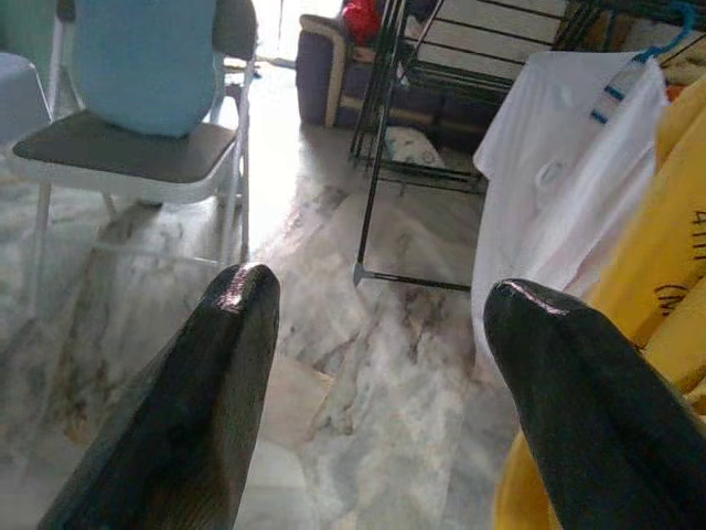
(1) Depth reading at the surface at 526,337?
Solution: From the viewpoint of this photo, the surface at 526,337 is 8.6 cm away.
(2) Please report the distance between the lens and the surface at 489,273.
Solution: Along the camera's viewing axis, the surface at 489,273 is 92.7 cm out.
(3) Say how far the surface at 36,172 is from the surface at 526,337.
Solution: Measured point to point, the surface at 36,172 and the surface at 526,337 are 95.4 cm apart.
(4) Depth reading at the surface at 36,172?
Solution: The surface at 36,172 sits 79.7 cm from the camera.
